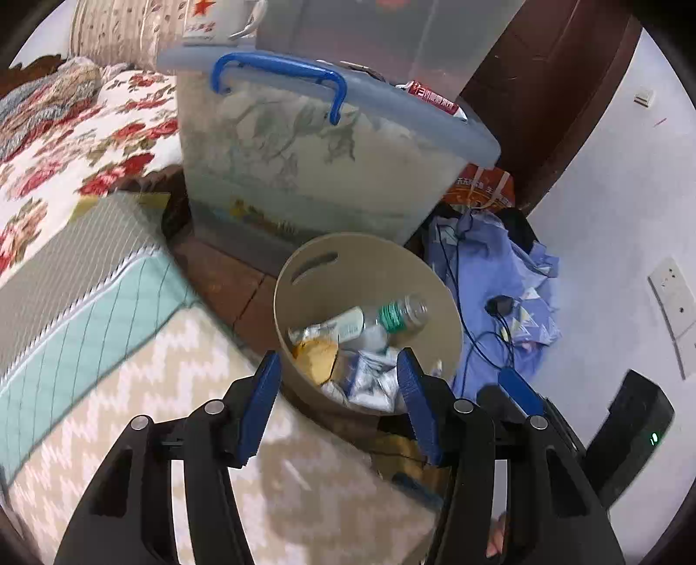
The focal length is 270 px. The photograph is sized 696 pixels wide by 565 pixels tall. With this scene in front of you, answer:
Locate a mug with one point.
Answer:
(213, 21)

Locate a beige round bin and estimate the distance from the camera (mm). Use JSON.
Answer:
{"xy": [304, 278], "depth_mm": 324}

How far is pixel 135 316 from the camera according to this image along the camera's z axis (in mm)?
183

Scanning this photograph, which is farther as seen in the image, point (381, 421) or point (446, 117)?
point (381, 421)

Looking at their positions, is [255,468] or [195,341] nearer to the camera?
[255,468]

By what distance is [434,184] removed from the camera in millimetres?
278

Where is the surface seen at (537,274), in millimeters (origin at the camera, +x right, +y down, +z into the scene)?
(563, -51, 617)

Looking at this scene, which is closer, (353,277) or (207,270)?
(353,277)

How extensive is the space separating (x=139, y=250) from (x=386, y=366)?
27.6 cm

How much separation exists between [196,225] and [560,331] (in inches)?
36.18

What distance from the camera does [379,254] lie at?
1.133 ft

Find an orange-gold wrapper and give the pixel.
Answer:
[315, 354]

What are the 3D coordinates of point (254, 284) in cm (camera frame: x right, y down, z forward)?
(-16.6, -1.6, 49.0)

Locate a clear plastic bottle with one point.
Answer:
(373, 321)

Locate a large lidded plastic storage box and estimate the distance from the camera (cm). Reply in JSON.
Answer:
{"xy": [322, 173], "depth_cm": 29.4}

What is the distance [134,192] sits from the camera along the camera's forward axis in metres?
0.322

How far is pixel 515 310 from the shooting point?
1.913 ft

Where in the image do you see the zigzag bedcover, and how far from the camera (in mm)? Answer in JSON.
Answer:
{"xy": [130, 391], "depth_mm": 148}

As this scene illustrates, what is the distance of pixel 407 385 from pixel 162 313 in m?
0.204

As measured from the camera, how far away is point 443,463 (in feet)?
0.200

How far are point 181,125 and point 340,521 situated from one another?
0.500 m

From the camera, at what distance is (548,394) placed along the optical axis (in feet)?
1.593

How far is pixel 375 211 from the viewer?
0.324 m
